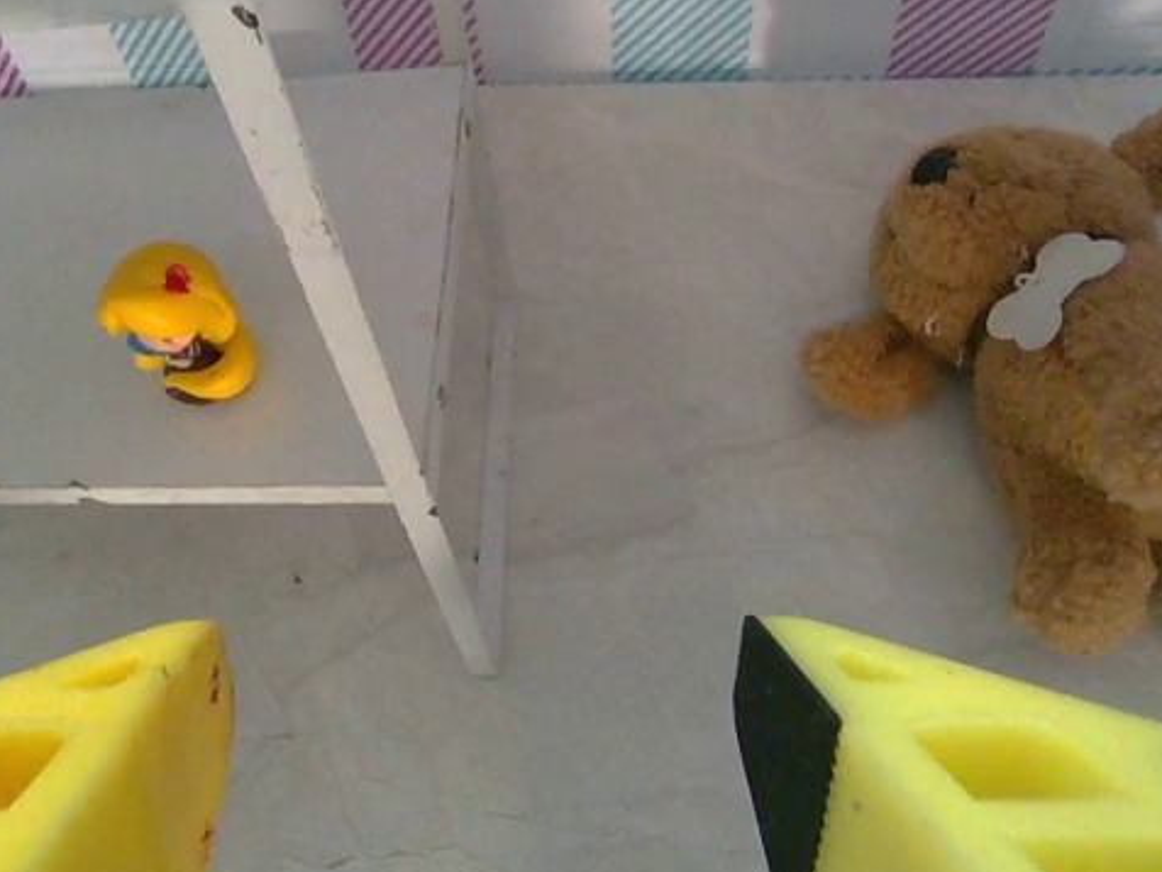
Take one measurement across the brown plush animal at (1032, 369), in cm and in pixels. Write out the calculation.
Real size ≈ 21.3 cm
Edges: (1025, 128), (1040, 633)
Size in the image = √((1040 - 1025)² + (633 - 128)²) = 505 px
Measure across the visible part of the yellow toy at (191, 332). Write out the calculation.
Real size ≈ 5.5 cm
Edges: (127, 259), (243, 392)
Size in the image = √((243 - 127)² + (392 - 259)²) = 176 px
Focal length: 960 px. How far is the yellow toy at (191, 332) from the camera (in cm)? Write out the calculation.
Distance = focal length · real size / size in the image = 960 · 5.5 / 176 = 30.0 cm
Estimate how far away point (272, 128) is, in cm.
17.1
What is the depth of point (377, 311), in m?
0.33
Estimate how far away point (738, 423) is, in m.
0.46
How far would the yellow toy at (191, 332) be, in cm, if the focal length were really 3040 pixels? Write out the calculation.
Distance = focal length · real size / size in the image = 3040 · 5.5 / 176 = 95.0 cm
